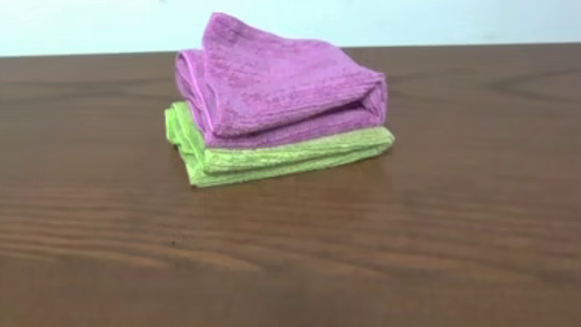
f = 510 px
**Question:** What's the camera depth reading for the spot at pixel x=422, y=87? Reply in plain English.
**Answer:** It's about 515 millimeters away.

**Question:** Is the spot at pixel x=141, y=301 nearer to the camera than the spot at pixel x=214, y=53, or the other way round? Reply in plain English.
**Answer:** The spot at pixel x=141, y=301 sits closer.

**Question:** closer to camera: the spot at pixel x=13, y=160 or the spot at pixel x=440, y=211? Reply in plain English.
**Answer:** Should be the spot at pixel x=440, y=211.

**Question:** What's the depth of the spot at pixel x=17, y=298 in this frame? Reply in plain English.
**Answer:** Roughly 290 millimeters from the viewpoint.

